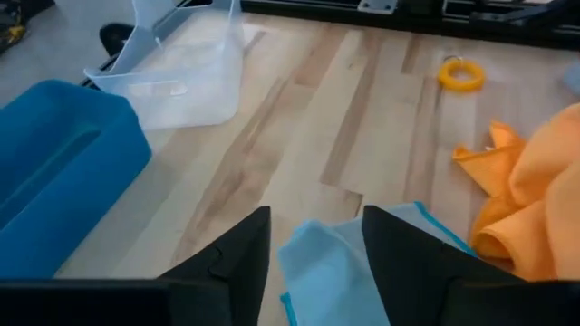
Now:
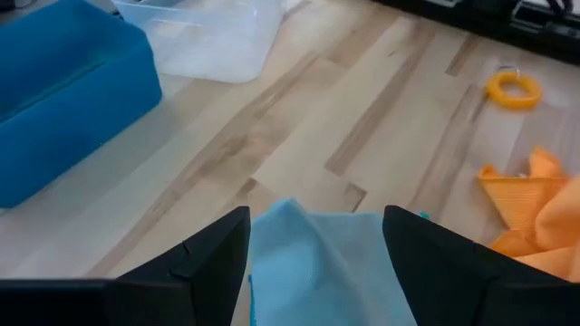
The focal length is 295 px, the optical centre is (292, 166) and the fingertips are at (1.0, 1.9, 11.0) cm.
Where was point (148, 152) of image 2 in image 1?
[153, 207]
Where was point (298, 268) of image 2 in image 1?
[333, 276]
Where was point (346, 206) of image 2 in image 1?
[349, 212]
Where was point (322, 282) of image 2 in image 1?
[354, 280]
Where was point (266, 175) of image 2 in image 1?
[271, 201]
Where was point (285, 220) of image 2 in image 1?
[312, 236]
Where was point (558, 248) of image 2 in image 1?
[532, 203]
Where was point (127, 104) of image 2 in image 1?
[123, 167]
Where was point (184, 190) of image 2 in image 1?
[198, 235]
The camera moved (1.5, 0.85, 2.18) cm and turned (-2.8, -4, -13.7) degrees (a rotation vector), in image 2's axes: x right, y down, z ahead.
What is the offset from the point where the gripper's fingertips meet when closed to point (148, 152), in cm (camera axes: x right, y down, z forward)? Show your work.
Same point in image 1: (153, 207)
Lens distortion: small
With the camera's turn undone = (153, 207) rotated by (2.8, 4, 13.7) degrees = (174, 161)
Parallax in x = 174 - 148 = 26 px
Pixels from centre = 174 - 292 = -118 px
Depth = (focal length * move right - pixels from centre * move ahead) / parallax = (295 * 1.5 - (-118) * 2.18) / 26 = (442.5 - (-257.24)) / 26 = 699.74 / 26 = 26.9 cm
Right of the camera: about -13.3 cm
Down from the camera: about -1.2 cm
Offset = (right, down, depth) - fingertips = (-13.3, -1.2, 26.9) - (1.0, 1.9, 11.0) = (-14.3, -3.1, 15.9) cm
Would the fingertips close on that exact spot? no
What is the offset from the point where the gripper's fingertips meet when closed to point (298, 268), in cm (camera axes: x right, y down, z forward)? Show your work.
Same point in image 1: (333, 276)
Lens distortion: small
With the camera's turn undone = (333, 276) rotated by (2.8, 4, 13.7) degrees = (328, 270)
Parallax in x = 328 - 298 = 30 px
Pixels from centre = 328 - 292 = 36 px
Depth = (focal length * move right - pixels from centre * move ahead) / parallax = (295 * 1.5 - 36 * 2.18) / 30 = (442.5 - 78.48) / 30 = 364.02 / 30 = 12.1 cm
Right of the camera = (x - centre x) * depth / focal length = (298 - 292) * 12.1 / 295 = 0.2 cm
Down from the camera = (y - centre y) * depth / focal length = (268 - 166) * 12.1 / 295 = 4.2 cm
Offset = (right, down, depth) - fingertips = (0.2, 4.2, 12.1) - (1.0, 1.9, 11.0) = (-0.8, 2.3, 1.1) cm
Would the fingertips close on that exact spot? no
